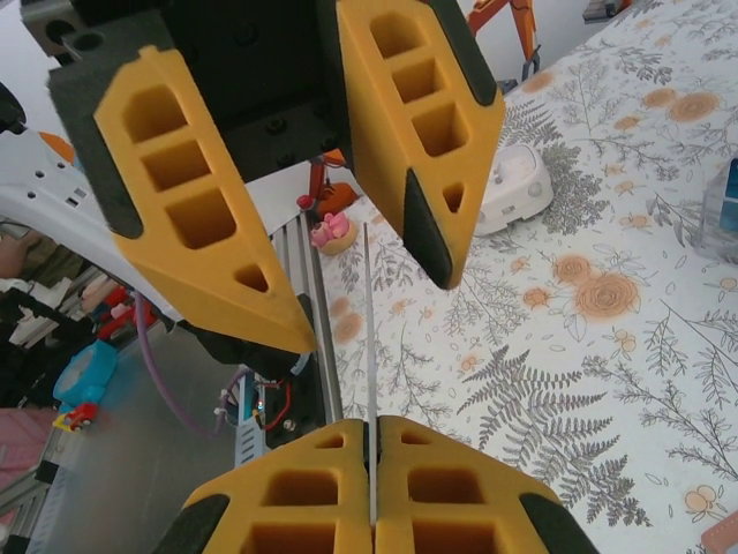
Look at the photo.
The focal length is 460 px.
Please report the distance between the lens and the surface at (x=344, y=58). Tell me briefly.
4.3 inches, roughly.
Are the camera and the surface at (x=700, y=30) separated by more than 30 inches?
No
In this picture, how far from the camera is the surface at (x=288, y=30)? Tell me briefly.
It's 4.7 inches away.
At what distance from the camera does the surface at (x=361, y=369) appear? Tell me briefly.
The depth is 18.1 inches.
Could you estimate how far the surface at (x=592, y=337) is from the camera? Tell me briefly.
It's about 13.5 inches away.
